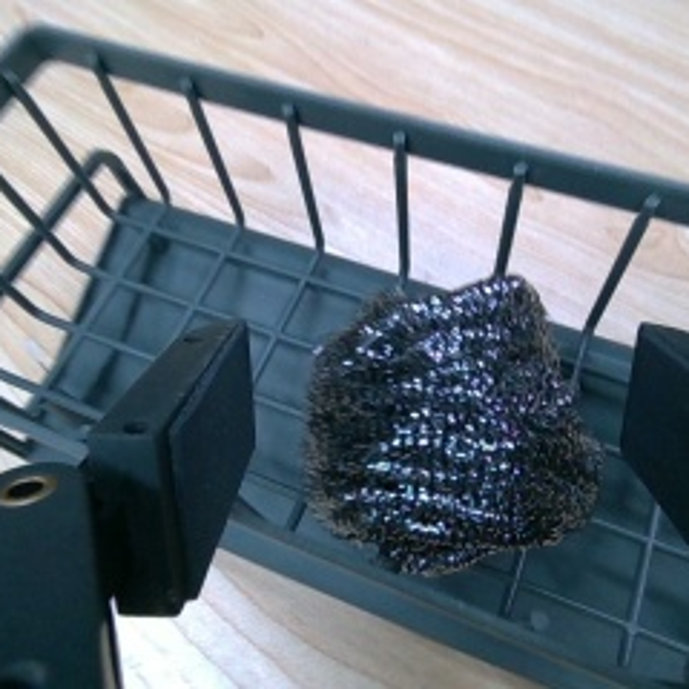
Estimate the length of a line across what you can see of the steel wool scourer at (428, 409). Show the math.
Real size ≈ 4.9 cm
Endpoints: (382, 294), (488, 555)
Size in the image = √((488 − 382)² + (555 − 294)²) = 282 px
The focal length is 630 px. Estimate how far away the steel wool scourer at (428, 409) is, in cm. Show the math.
Distance = focal length × real size ÷ size in the image = 630 × 4.9 ÷ 282 = 10.9 cm
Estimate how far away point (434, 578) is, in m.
0.167
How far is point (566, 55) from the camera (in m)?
0.283
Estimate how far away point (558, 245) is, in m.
0.238
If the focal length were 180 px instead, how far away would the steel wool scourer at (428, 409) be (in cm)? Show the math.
Distance = focal length × real size ÷ size in the image = 180 × 4.9 ÷ 282 = 3.1 cm
